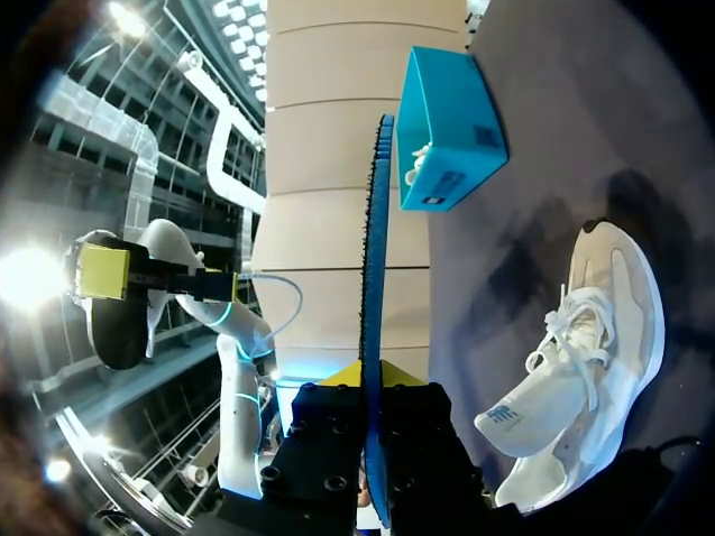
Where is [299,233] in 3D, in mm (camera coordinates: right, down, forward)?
(-447, -262, 1757)

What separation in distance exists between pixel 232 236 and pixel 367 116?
647.9cm

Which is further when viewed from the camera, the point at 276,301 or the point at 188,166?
the point at 188,166

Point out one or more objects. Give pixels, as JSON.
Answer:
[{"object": "shoe", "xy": [581, 358]}, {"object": "insole", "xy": [373, 278]}]

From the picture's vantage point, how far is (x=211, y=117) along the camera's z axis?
432.3 centimetres

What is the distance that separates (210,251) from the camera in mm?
5835

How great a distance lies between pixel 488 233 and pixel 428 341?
1.613 metres

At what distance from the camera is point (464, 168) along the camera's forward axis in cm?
37.0

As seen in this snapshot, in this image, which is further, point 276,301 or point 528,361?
point 276,301

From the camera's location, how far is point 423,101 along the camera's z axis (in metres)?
0.519

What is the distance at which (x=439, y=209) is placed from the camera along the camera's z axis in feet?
2.074

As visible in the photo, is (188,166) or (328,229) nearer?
(328,229)

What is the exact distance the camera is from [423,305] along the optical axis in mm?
1713

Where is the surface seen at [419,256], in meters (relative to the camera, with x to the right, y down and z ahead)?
(0.441, -0.086, 1.652)

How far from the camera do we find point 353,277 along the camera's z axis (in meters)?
1.669

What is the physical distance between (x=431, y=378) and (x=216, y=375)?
7260mm

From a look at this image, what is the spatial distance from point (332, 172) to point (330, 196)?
0.211 metres

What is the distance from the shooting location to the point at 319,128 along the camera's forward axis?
5.550 ft
